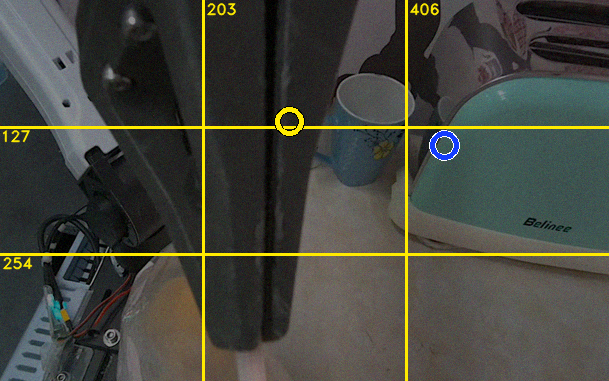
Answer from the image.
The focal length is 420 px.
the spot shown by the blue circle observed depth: 16 inches
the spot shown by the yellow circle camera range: 3 inches
